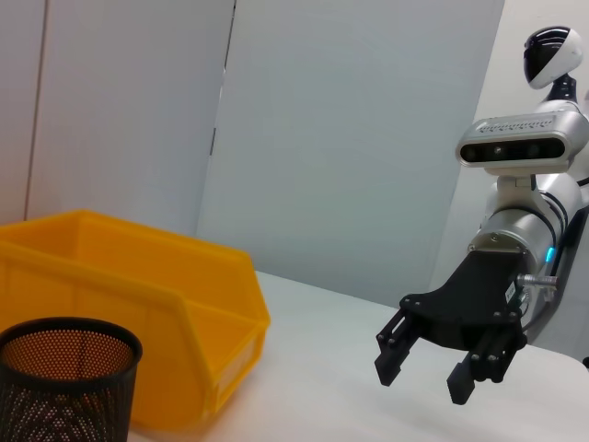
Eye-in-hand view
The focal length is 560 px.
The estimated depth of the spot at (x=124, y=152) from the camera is 25.8 inches.
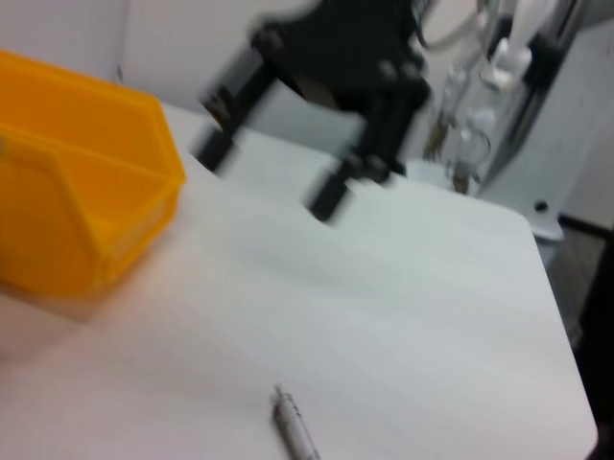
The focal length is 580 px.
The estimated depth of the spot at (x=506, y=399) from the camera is 17.2 inches.
